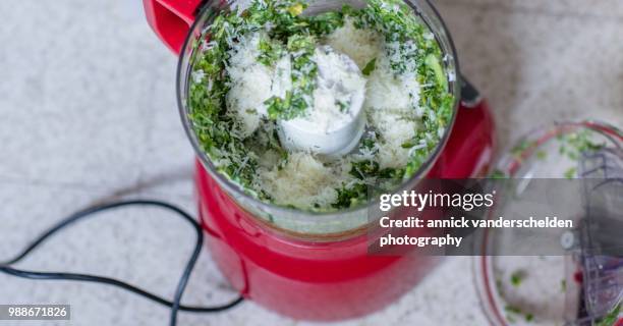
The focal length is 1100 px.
the red base of appliance width - 19.0 centimeters
viewer distance to the red base of appliance - 72.6 centimeters
